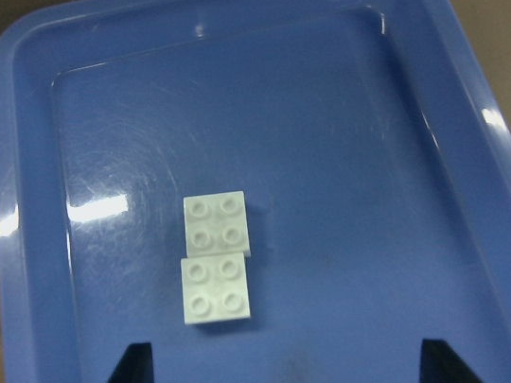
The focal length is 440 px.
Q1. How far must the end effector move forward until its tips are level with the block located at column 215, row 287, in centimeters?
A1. 6.0

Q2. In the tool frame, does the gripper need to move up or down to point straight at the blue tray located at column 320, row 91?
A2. up

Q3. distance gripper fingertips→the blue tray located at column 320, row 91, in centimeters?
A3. 16.8

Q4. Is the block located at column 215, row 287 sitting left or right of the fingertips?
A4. left

